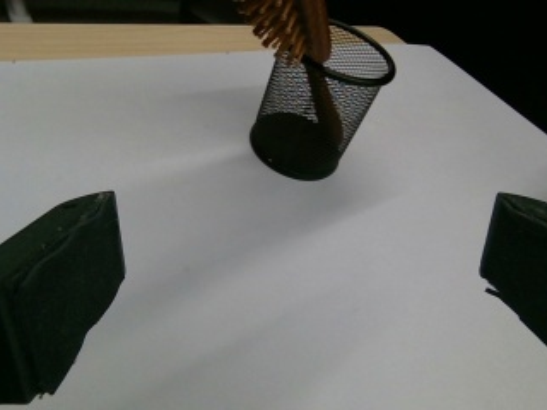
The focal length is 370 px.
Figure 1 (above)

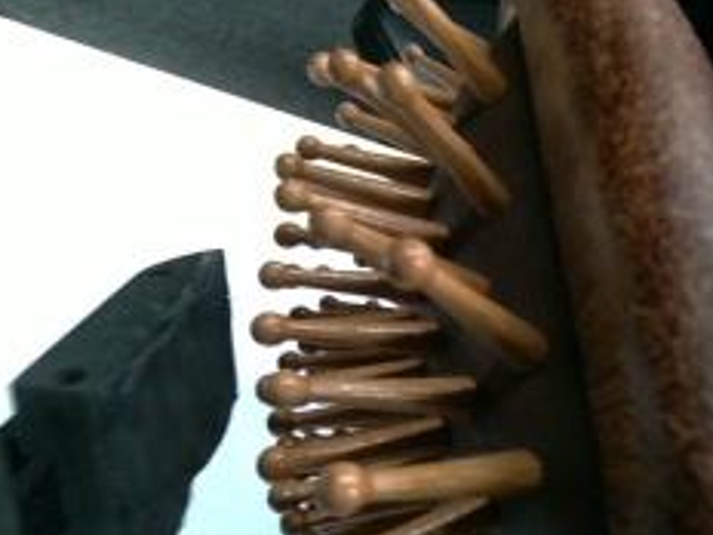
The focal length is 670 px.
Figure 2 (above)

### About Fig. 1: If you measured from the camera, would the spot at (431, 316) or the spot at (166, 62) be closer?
spot at (431, 316)

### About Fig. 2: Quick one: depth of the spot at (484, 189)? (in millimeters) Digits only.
55

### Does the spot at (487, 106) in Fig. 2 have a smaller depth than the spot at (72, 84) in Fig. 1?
Yes.

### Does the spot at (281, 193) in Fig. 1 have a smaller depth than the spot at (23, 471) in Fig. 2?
No.

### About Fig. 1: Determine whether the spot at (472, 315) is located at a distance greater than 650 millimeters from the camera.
No.

